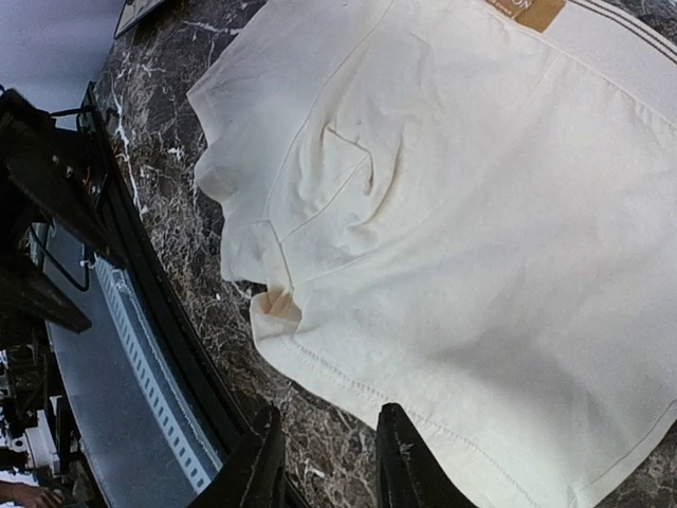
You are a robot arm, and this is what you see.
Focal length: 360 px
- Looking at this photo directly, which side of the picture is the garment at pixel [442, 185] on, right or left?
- Right.
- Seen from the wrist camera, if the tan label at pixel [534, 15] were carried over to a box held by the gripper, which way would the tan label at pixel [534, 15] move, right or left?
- Left.
